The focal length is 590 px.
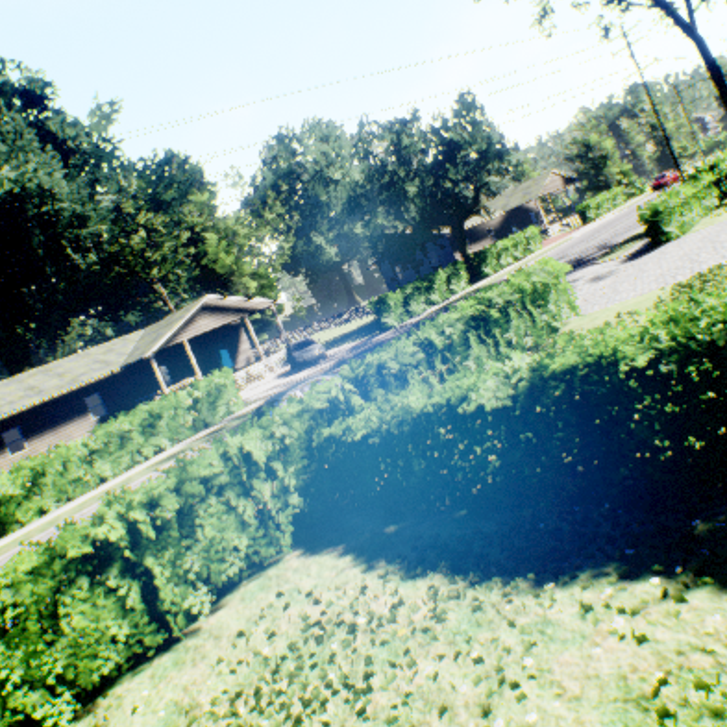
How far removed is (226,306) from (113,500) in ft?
110

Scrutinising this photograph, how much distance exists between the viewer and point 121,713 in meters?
7.47

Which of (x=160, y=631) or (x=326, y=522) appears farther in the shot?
(x=326, y=522)

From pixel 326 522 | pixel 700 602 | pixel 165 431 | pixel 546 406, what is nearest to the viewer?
pixel 700 602

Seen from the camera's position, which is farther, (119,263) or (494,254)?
(119,263)

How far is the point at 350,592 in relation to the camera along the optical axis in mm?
7883

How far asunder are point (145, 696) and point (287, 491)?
3.99m

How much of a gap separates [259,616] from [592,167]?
69188 mm

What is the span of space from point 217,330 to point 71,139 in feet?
102

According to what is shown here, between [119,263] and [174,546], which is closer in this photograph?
[174,546]

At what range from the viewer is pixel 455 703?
526 centimetres

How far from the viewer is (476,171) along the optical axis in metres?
45.4

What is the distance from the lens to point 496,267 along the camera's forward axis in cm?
4549

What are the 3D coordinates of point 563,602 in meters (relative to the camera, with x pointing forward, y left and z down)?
(5.80, -1.84, 2.16)

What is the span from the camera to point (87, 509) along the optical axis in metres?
20.4

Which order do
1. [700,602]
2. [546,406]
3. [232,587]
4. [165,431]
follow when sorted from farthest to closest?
[165,431] → [232,587] → [546,406] → [700,602]

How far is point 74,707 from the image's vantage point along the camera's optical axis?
8063 millimetres

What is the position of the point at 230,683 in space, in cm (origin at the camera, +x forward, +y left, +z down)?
(708, 149, 352)

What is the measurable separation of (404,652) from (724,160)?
3401 centimetres

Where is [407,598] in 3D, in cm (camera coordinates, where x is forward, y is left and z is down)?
(720, -51, 265)

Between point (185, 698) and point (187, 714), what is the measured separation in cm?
34

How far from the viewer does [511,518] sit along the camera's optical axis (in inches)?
311

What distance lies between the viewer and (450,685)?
550 centimetres
